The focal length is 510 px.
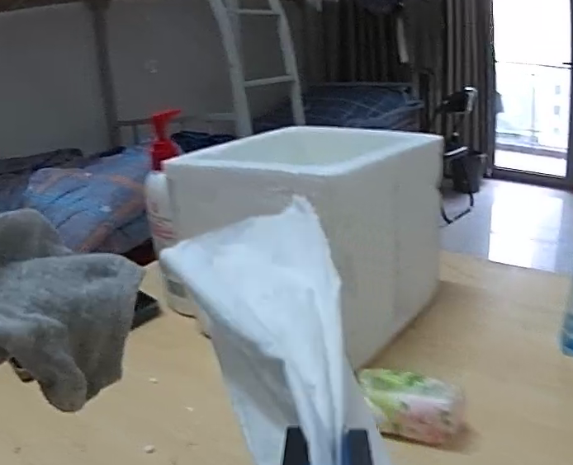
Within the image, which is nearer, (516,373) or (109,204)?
(516,373)

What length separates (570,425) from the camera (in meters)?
0.285

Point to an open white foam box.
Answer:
(333,238)

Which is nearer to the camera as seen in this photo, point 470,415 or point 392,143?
point 470,415

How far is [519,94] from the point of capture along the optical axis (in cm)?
340.2

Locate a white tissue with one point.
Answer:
(291, 312)

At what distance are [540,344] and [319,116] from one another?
3080 millimetres

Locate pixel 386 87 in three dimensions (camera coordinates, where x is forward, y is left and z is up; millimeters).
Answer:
(3588, -716, 1084)

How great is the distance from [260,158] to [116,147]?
7.335ft

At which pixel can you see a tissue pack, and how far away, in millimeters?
[411,401], 290 millimeters

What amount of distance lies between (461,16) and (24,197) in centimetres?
311.9

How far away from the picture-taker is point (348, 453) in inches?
3.80

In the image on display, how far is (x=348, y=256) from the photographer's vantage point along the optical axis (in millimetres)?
334

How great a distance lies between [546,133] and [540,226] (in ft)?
3.705

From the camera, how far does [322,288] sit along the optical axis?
0.444 feet

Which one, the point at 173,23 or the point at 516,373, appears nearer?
the point at 516,373

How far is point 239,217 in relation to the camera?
14.32 inches

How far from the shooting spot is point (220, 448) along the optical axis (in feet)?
1.019

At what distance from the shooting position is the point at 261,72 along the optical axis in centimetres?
357.4

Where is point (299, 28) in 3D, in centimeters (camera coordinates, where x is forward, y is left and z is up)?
(382.7, -7.8, 164.4)
